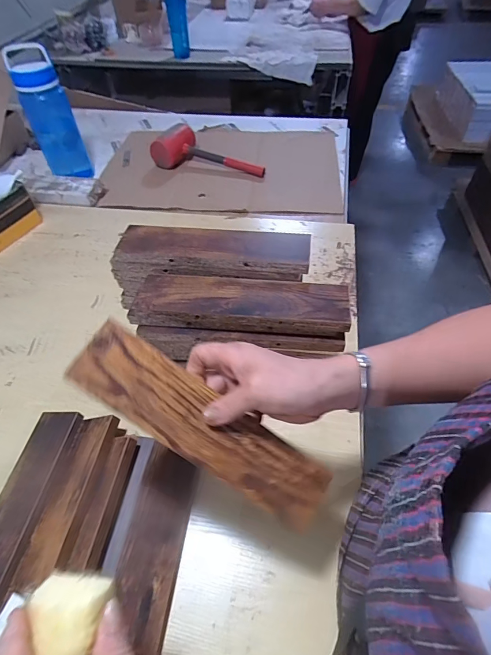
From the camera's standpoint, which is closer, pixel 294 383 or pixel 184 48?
pixel 294 383

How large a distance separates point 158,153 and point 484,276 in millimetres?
1786

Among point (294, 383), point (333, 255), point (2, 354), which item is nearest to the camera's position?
point (294, 383)

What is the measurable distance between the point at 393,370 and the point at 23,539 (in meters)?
0.434

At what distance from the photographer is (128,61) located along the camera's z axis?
6.127 feet

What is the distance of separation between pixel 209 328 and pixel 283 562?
0.892 feet

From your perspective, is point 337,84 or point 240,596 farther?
point 337,84

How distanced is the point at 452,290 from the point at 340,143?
3.913 ft

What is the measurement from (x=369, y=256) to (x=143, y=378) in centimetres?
202.4

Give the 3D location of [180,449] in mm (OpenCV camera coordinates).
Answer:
(-54, 102, 304)

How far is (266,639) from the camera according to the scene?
357 mm

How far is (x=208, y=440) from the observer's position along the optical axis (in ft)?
1.017

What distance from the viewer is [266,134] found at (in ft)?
3.808

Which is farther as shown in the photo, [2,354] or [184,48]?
[184,48]

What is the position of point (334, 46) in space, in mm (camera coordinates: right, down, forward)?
(437, -1372, 1765)

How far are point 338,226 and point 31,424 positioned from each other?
26.39 inches

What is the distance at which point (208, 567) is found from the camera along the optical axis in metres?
0.397

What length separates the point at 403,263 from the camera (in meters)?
2.048

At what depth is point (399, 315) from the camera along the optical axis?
1812 millimetres

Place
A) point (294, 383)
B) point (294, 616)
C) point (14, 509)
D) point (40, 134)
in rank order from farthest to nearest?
point (40, 134) → point (14, 509) → point (294, 616) → point (294, 383)

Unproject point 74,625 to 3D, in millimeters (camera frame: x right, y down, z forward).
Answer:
(-100, 173, 210)

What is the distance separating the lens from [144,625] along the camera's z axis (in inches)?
13.87

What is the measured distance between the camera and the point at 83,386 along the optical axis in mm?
297
